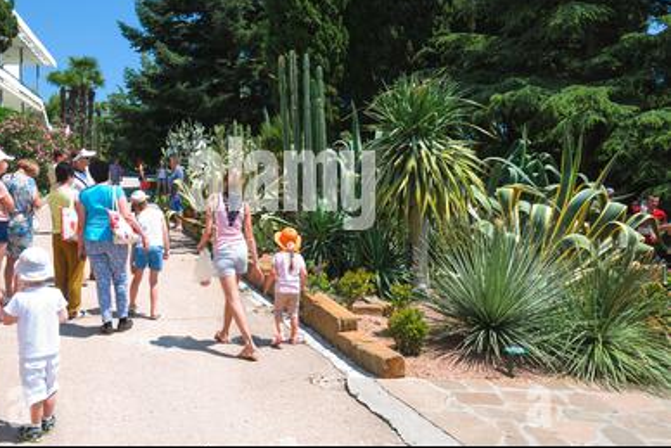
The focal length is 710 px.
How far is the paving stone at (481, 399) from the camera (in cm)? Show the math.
Edge pixels: (456, 397), (502, 400)
Actual size ≈ 33.6 cm
Size in the image = √((502 - 456)² + (400 - 397)²) = 46 px
Distance from the camera = focal length · actual size / size in the image = 710 · 33.6 / 46 = 518.6 cm
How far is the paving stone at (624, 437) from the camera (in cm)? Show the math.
Edge pixels: (602, 430), (645, 443)
Actual size ≈ 28.8 cm
Size in the image = √((645 - 602)² + (443 - 430)²) = 45 px
Distance from the camera = focal length · actual size / size in the image = 710 · 28.8 / 45 = 454.4 cm
